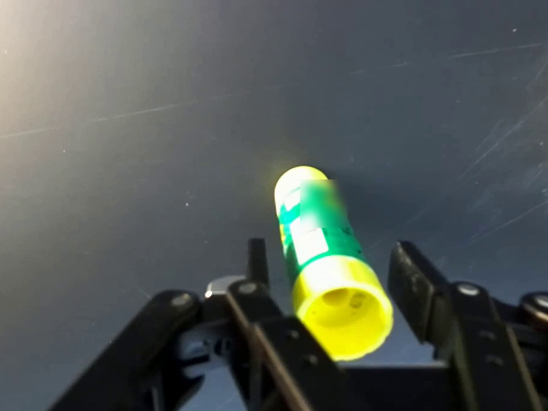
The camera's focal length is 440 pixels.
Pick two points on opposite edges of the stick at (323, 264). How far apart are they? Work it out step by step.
True size ≈ 2.7 cm
Opposite edges: (290, 280), (360, 247)
Size in the image = √((360 - 290)² + (280 - 247)²) = 77 px
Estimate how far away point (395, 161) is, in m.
0.23
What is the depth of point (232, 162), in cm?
23.4
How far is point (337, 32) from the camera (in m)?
0.21
